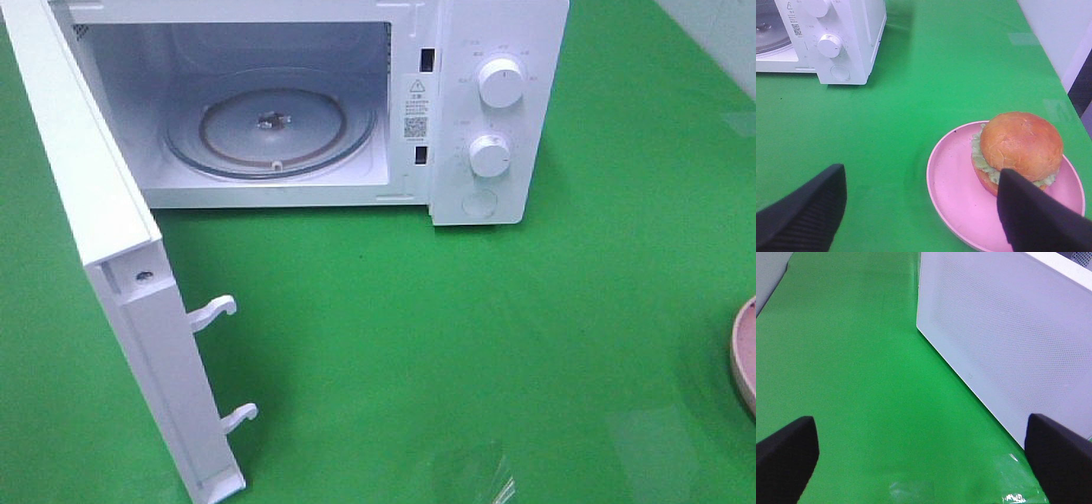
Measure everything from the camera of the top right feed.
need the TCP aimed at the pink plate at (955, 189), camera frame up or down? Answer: down
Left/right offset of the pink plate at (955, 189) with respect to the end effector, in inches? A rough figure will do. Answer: 2 inches right
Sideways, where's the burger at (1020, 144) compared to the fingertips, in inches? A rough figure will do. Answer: 4 inches right
